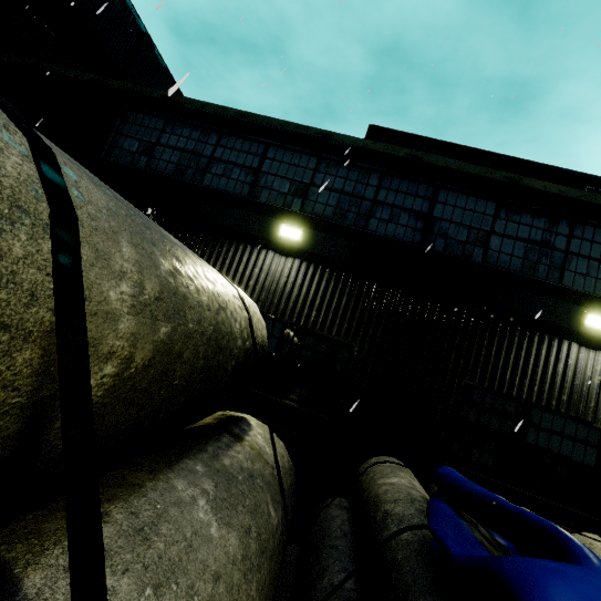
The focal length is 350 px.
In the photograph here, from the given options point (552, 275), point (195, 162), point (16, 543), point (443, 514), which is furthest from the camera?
point (195, 162)

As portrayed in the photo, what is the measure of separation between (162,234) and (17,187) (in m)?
1.43

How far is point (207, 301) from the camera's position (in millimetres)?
2864

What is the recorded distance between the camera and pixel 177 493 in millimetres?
2484

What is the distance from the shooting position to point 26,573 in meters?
1.43

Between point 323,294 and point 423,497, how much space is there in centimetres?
377

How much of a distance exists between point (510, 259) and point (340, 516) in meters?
5.67

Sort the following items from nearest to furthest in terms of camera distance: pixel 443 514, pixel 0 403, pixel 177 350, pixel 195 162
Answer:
pixel 0 403 → pixel 177 350 → pixel 443 514 → pixel 195 162

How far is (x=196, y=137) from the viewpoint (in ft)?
26.8

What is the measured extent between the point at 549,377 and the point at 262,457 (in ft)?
18.2

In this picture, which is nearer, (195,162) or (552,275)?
(552,275)

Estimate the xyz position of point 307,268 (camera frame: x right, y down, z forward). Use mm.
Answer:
(122, -687, 7300)

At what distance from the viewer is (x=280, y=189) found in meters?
7.78

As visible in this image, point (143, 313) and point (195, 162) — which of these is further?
point (195, 162)

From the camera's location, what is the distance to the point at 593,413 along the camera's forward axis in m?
6.48

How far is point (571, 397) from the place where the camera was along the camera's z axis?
6.54m

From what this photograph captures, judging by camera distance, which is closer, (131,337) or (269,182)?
(131,337)

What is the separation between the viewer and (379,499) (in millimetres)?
4738

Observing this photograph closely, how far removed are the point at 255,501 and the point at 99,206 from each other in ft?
9.03

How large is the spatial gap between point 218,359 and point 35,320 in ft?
6.73

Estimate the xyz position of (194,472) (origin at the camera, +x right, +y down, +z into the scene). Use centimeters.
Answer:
(-85, 135, 288)

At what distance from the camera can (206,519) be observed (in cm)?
244

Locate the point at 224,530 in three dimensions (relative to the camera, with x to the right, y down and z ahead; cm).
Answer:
(-53, 156, 251)
